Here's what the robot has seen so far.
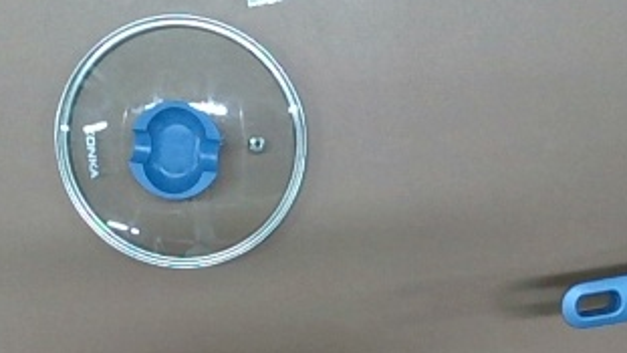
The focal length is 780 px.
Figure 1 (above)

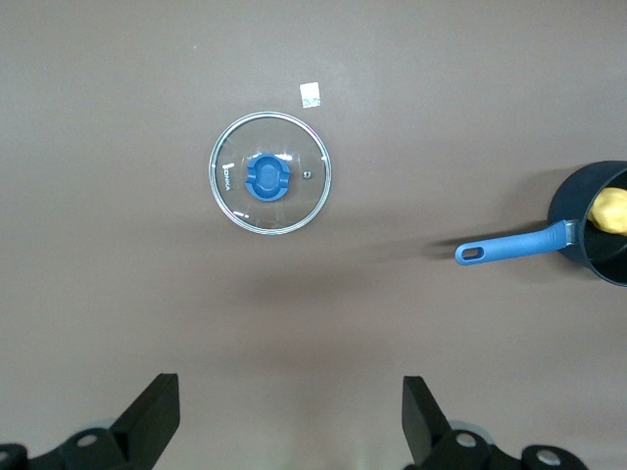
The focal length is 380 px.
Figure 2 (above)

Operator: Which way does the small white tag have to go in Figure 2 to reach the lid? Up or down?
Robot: down
